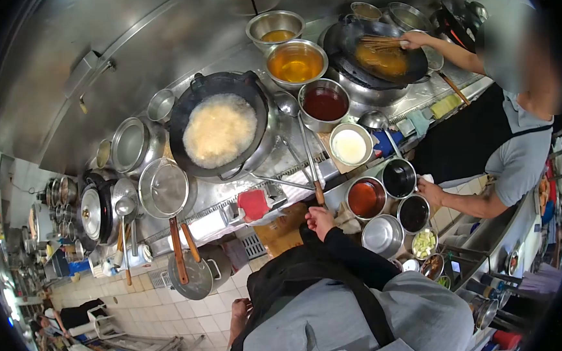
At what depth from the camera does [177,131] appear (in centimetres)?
75.8

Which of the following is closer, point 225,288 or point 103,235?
point 103,235

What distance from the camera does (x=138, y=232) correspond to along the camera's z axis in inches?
34.78

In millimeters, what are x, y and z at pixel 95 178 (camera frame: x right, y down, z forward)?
(-1231, 30, 894)

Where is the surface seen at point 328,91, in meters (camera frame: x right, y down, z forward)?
(0.185, -0.326, 0.709)

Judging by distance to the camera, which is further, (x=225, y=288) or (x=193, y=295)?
(x=225, y=288)

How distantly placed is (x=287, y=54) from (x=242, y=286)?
5.423ft

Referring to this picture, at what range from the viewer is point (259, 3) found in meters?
0.742

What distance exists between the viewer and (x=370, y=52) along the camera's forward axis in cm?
78.6

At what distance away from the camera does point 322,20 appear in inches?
41.07

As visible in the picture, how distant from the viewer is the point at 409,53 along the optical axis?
0.671m

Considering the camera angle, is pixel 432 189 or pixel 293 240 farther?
pixel 293 240

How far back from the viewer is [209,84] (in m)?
0.812

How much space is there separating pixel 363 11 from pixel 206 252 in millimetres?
1685

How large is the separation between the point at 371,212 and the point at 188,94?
3.221 feet

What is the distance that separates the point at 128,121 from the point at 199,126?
1.663ft

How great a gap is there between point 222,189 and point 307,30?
1.069 meters

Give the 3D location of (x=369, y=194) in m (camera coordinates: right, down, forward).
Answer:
(0.343, 0.075, 0.720)

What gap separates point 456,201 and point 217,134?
1.020 meters

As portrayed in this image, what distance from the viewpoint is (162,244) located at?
827mm

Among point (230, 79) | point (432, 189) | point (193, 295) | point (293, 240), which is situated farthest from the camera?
point (293, 240)

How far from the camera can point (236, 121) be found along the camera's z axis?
2.597 ft

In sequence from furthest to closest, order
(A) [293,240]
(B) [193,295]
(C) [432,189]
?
(A) [293,240], (B) [193,295], (C) [432,189]
